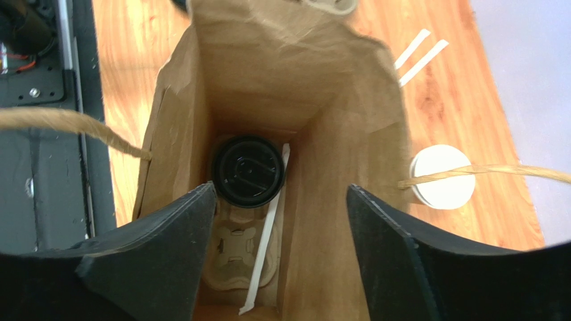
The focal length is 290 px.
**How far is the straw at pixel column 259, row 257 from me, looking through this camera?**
~413 millimetres

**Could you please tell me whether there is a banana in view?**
No, there isn't.

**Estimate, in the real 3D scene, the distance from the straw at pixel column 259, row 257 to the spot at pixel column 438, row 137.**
~380 millimetres

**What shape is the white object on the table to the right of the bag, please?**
Round

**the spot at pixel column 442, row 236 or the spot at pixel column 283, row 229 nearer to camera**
the spot at pixel column 442, row 236

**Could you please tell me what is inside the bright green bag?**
The bag is actually brown, and it holds a round black-topped item and a thin white stick-like item.

